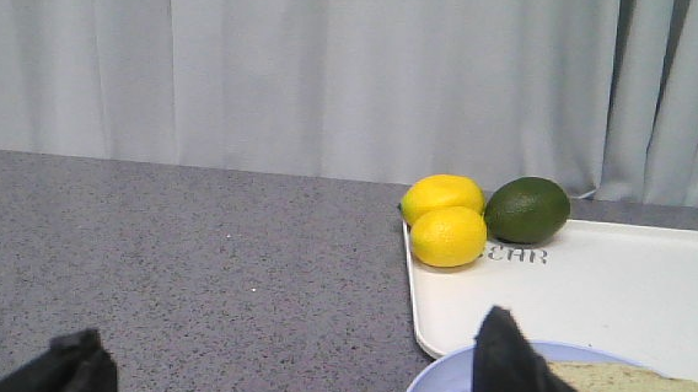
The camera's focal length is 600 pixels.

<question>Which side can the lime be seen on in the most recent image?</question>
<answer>right</answer>
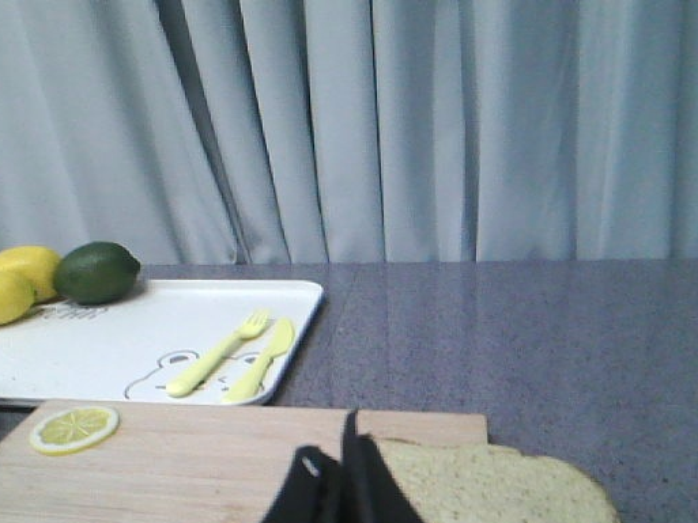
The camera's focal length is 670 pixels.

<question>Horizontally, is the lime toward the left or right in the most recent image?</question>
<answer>left</answer>
